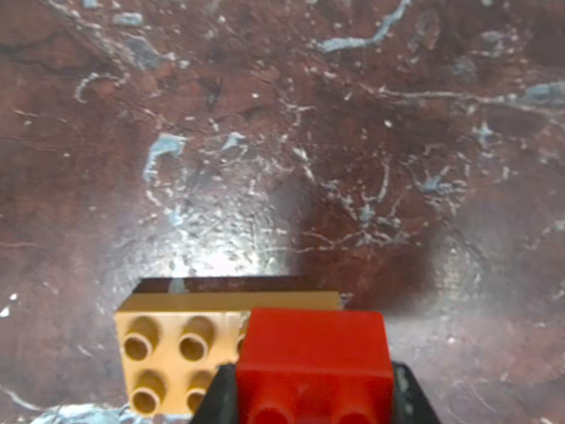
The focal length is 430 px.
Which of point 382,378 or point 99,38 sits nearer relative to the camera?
point 382,378

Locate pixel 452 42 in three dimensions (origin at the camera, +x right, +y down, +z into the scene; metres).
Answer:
(0.043, -0.040, 0.101)

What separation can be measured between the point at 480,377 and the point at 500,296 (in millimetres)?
25

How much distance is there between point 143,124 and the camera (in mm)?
122

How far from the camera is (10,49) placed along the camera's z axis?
12.0 cm

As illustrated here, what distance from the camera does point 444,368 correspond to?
0.132 metres

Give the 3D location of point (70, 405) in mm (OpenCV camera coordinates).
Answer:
(-69, 58, 159)

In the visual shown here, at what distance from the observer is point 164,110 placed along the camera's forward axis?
4.70 inches

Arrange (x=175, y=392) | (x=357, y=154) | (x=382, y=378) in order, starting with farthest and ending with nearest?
(x=175, y=392)
(x=357, y=154)
(x=382, y=378)

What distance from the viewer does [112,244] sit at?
0.136 metres

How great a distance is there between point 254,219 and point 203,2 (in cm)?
5.7

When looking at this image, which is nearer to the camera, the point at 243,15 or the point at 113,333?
the point at 243,15

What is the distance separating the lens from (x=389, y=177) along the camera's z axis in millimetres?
116

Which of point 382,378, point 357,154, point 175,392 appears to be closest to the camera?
point 382,378

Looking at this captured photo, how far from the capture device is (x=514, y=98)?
104 millimetres

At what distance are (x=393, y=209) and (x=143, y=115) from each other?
7.4 centimetres

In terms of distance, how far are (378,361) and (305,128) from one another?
5.6 cm

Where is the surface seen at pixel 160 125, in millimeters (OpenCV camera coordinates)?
(-34, -23, 121)

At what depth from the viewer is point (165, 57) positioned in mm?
114

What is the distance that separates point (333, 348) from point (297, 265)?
0.115 feet

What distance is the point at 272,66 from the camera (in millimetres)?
111

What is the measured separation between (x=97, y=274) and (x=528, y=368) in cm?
13.1

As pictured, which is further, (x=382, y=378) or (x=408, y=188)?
(x=408, y=188)
